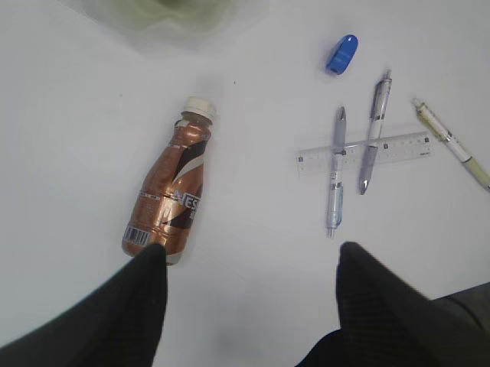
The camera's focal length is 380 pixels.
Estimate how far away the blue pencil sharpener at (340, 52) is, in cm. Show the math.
Actual size ≈ 2.1 cm
Edges: (334, 49), (350, 59)
Apparent size = √((350 - 334)² + (59 - 49)²) = 19 px
Depth = focal length × actual size / apparent size = 380 × 2.1 / 19 = 42.0 cm
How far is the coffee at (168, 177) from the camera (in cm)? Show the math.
Actual size ≈ 5.4 cm
Edges: (149, 171), (202, 190)
Apparent size = √((202 - 149)² + (190 - 171)²) = 56 px
Depth = focal length × actual size / apparent size = 380 × 5.4 / 56 = 36.6 cm
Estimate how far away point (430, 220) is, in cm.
43.5
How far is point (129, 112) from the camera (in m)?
0.402
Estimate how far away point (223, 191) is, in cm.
40.7
